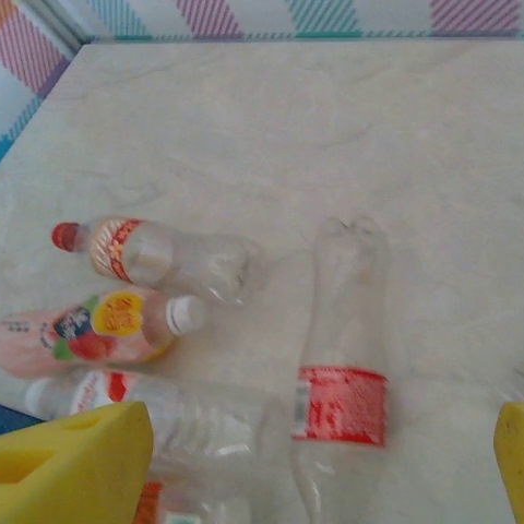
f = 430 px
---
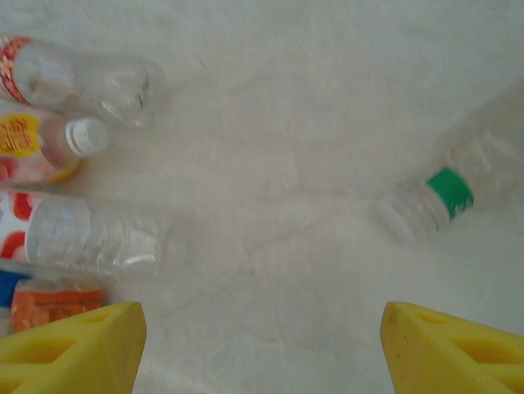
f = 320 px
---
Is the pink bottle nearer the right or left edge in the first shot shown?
Left
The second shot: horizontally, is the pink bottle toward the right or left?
Left
